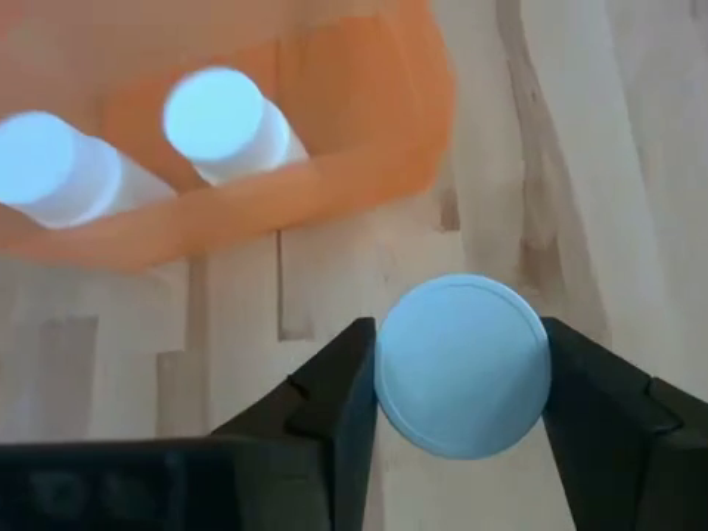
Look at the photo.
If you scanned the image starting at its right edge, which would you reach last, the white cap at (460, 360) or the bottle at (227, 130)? the bottle
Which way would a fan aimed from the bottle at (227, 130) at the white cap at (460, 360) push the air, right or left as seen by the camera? right
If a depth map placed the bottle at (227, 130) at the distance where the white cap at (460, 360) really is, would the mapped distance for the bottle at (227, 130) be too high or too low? too low
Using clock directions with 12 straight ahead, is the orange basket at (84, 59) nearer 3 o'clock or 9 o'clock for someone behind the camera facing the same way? 9 o'clock
